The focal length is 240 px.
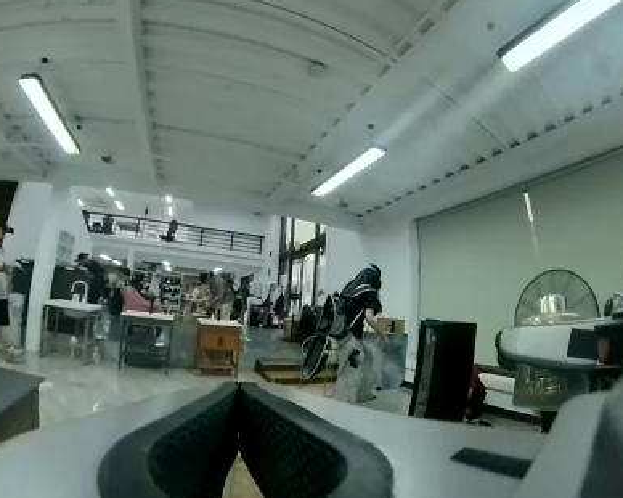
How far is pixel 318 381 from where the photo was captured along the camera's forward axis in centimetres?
328.4

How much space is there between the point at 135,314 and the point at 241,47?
314.1 centimetres

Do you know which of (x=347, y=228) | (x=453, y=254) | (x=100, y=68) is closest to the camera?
(x=100, y=68)

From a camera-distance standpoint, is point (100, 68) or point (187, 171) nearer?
point (100, 68)

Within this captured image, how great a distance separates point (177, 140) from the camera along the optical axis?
239.2cm

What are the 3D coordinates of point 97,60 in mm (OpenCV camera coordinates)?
(-1543, -1589, 1152)

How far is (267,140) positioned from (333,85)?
0.984 meters

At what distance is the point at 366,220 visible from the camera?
4.813 metres

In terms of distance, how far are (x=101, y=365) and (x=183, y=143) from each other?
10.022ft

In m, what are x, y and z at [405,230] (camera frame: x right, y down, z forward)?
(1.533, -0.302, 4.066)

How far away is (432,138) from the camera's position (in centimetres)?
260.3

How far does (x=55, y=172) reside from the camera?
2.231 metres

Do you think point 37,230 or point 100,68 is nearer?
point 100,68

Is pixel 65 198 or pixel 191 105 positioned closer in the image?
pixel 191 105

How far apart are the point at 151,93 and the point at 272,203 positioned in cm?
256.6

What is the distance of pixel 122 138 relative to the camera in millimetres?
2155

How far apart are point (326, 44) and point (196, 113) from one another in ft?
4.463

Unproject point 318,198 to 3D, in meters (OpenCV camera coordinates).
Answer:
(0.137, -0.855, 4.181)

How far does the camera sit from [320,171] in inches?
129.69

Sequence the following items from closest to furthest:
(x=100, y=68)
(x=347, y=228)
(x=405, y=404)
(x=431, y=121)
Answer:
(x=100, y=68) → (x=431, y=121) → (x=405, y=404) → (x=347, y=228)

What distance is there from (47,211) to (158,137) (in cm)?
215.3

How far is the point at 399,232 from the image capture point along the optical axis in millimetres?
4168

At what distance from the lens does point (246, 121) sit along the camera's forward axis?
89.10 inches
